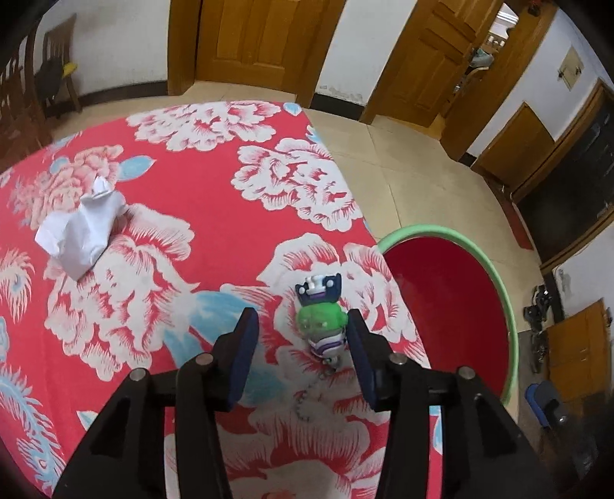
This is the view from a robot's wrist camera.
how much further is the surface at (x=424, y=291) than the surface at (x=309, y=407) from the cam
Tell me briefly.

I'd say 21.0 cm.

Say the depth of the red floral tablecloth located at (x=215, y=184). Tell me briefly.

It's roughly 16.7 cm from the lens.

What's the range from the camera to the surface at (x=329, y=412)? Tell me briefly.

About 10.9 cm from the camera.

What's the difference between how far the surface at (x=170, y=168) is and how far the surface at (x=250, y=335) is from the camera? Tell me briefly.

About 6.4 cm further away.

the surface at (x=357, y=113) further than 310 cm from cam

No.

